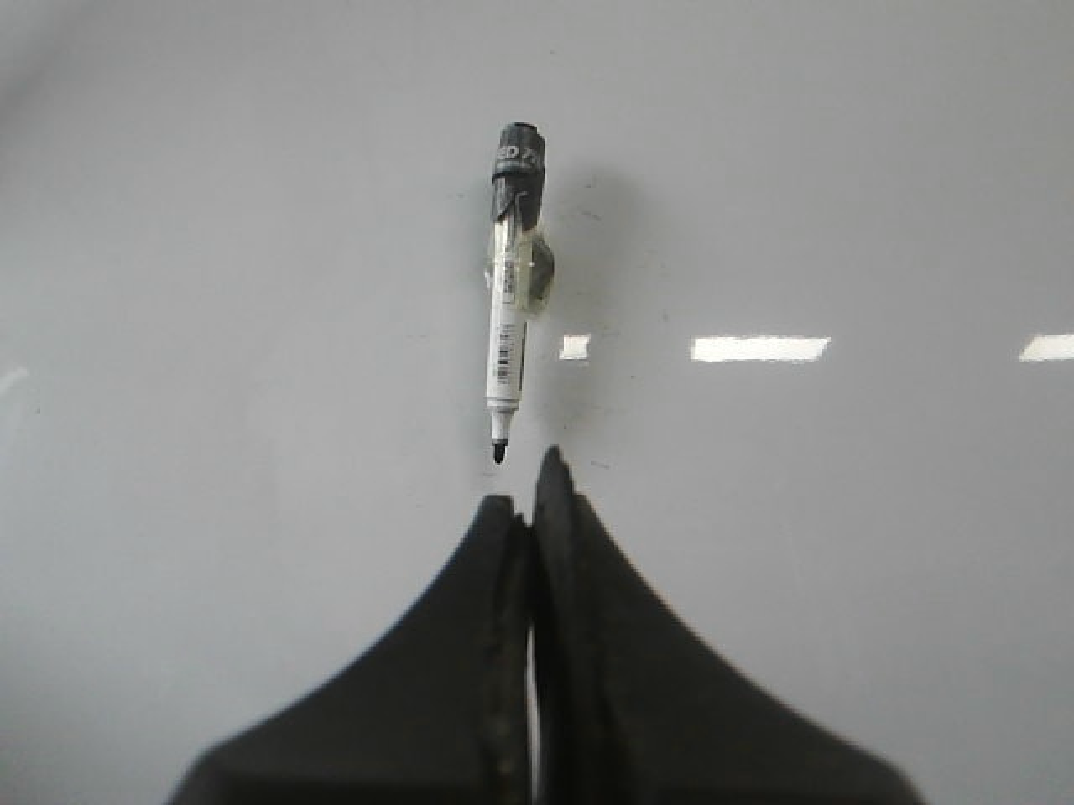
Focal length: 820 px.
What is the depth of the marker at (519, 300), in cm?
31.9
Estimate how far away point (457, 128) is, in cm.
35.9
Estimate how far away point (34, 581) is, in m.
0.340
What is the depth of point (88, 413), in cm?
34.3
